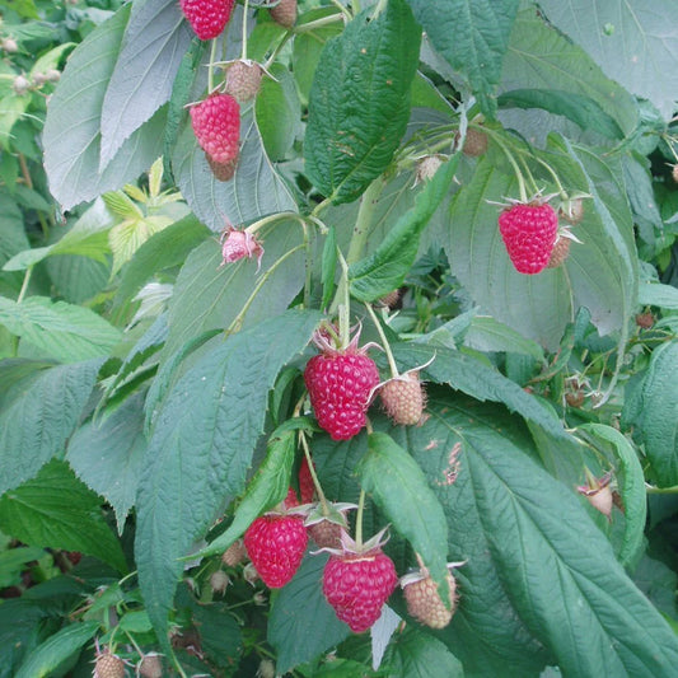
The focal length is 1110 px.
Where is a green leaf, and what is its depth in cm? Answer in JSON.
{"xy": [206, 448], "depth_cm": 28.7}
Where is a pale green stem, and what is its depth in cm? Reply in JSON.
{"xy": [342, 303], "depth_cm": 31.0}
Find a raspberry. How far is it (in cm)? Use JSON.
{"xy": [340, 387], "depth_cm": 29.3}
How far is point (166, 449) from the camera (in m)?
0.291
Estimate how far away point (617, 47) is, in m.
0.305
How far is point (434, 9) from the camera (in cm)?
27.8
